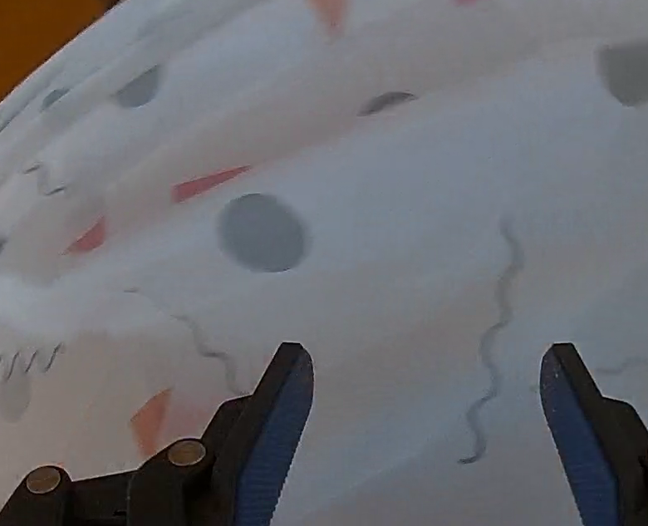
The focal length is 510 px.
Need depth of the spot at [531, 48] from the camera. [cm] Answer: 20.5 cm from the camera.
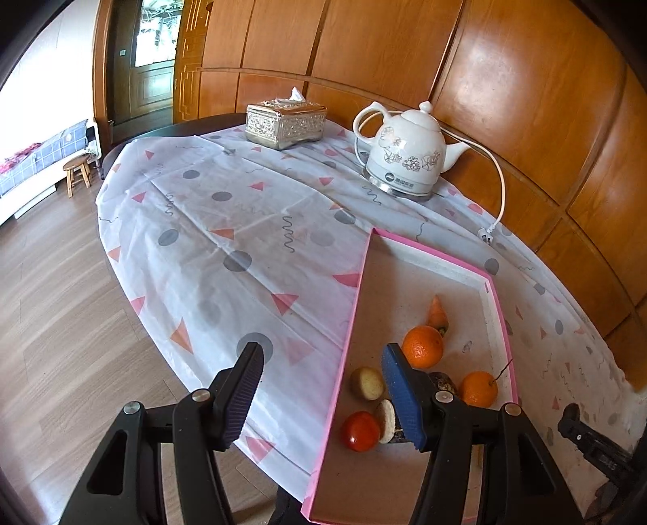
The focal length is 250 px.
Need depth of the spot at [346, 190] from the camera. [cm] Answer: 40.8 cm from the camera.
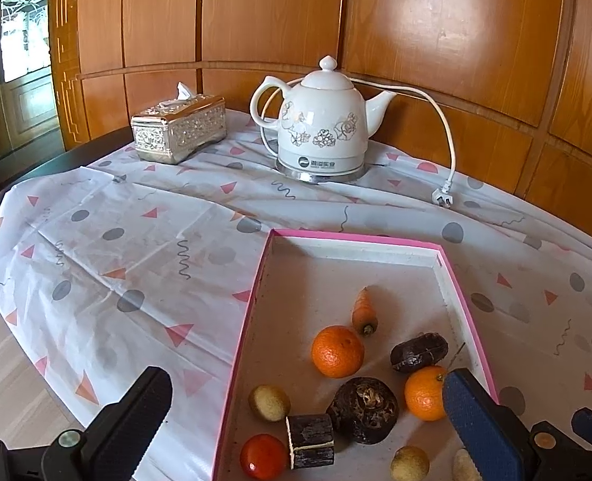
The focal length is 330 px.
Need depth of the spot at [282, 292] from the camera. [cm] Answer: 30.3 cm from the camera.
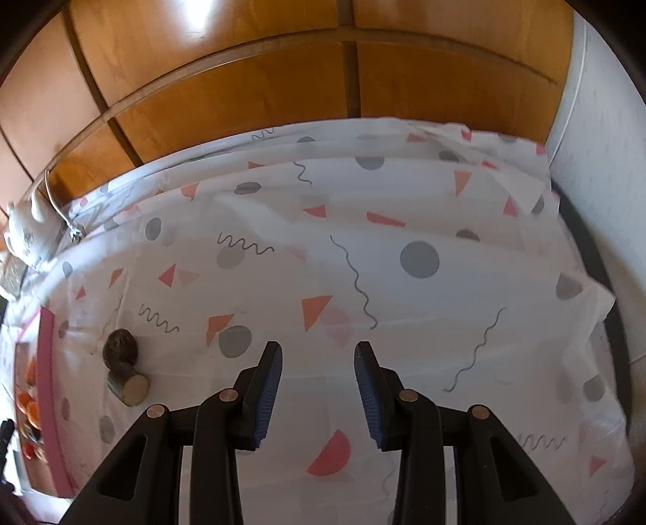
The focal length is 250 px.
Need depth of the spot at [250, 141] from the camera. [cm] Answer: 30.8 cm from the camera.
